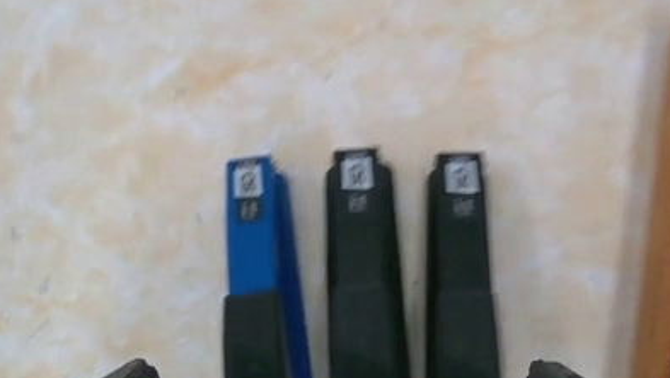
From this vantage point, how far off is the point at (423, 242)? It's about 38.5 centimetres away.
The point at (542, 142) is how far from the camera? The point at (542, 142) sits about 40.2 centimetres away.
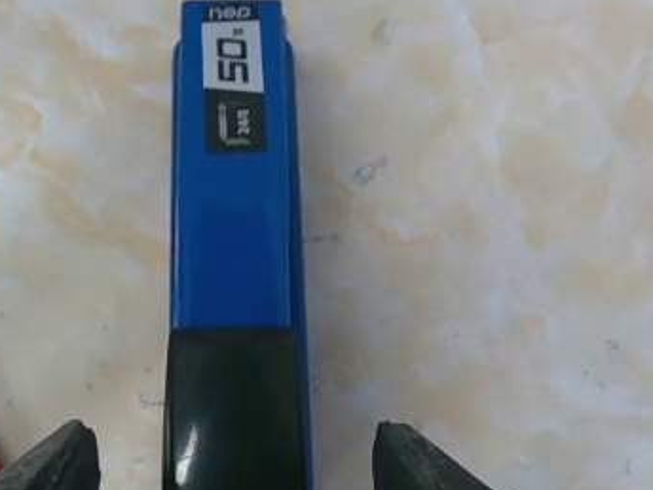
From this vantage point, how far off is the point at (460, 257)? It's about 22.0 centimetres away.
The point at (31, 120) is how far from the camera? The point at (31, 120) sits about 21.8 centimetres away.
